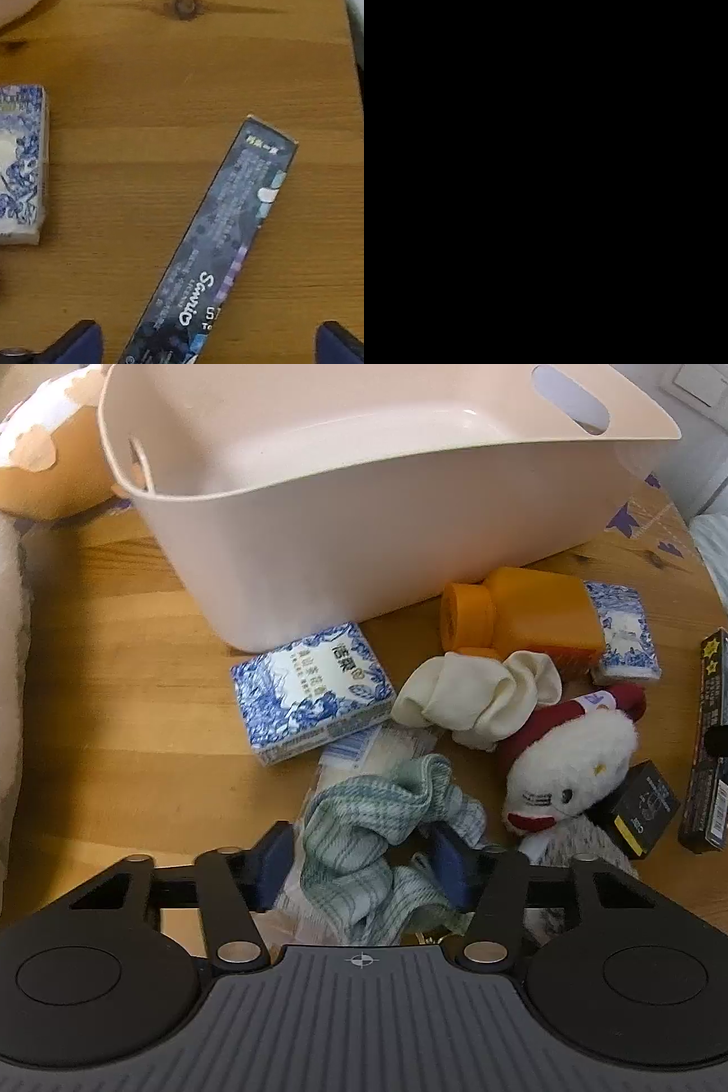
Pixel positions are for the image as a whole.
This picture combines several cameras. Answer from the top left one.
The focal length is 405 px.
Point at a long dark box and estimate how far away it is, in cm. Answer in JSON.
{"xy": [199, 283], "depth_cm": 15.0}
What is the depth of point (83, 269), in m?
0.158
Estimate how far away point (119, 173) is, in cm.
17.0
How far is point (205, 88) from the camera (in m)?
0.184
